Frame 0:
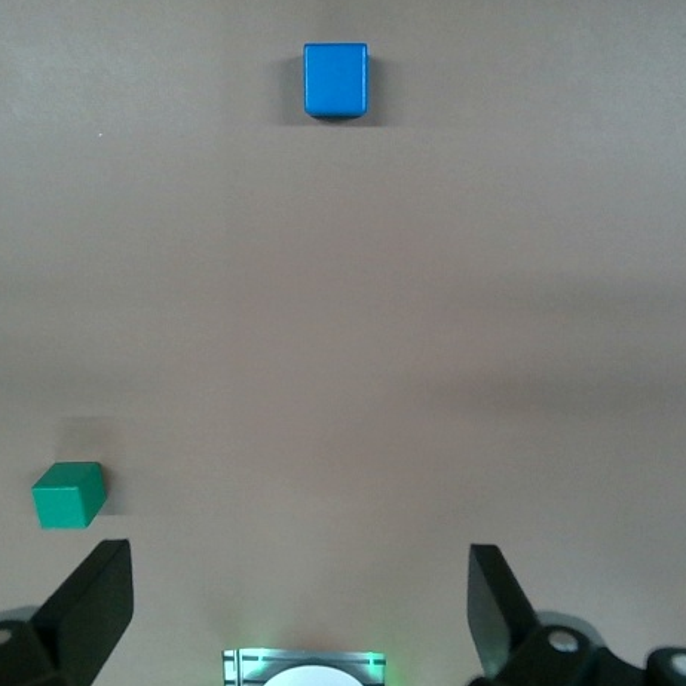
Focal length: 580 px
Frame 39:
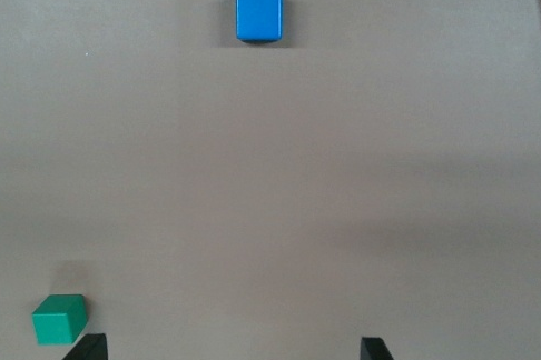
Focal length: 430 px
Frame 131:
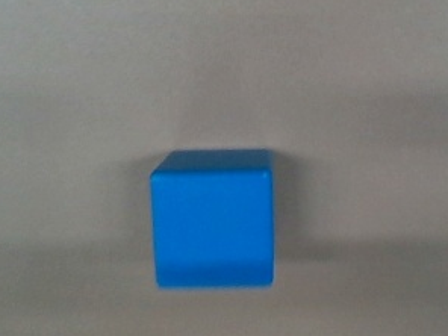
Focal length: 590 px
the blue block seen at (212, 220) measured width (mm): 49
